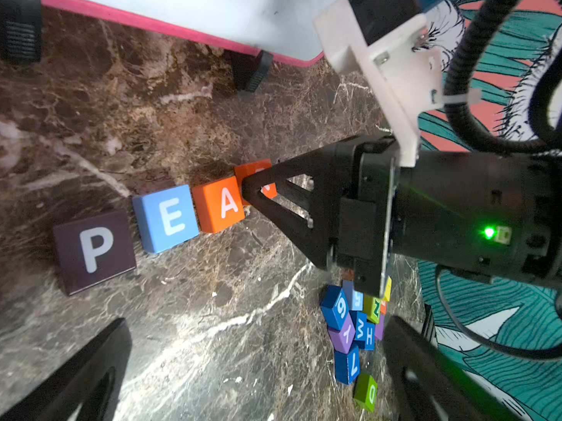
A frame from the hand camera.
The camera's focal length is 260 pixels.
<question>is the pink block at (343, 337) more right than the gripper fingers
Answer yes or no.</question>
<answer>yes</answer>
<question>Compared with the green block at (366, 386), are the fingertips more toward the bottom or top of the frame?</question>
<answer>top</answer>
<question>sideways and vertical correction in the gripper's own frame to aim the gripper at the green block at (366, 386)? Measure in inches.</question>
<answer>5.3 in right and 10.1 in down</answer>
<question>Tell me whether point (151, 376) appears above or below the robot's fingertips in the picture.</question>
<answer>below</answer>
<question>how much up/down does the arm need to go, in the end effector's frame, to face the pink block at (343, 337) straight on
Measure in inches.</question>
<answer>6.8 in down</answer>
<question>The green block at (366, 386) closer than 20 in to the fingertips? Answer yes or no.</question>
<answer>yes</answer>
